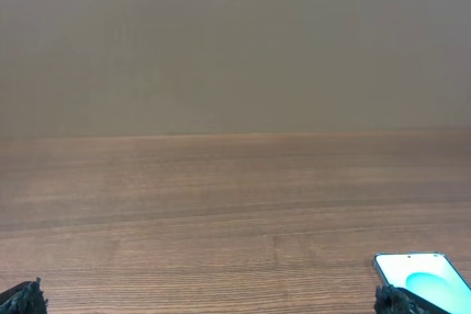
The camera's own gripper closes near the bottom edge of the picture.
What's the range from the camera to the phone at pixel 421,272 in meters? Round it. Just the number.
0.33
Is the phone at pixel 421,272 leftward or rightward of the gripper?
right
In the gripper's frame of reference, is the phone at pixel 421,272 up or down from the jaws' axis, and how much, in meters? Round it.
0.15 down
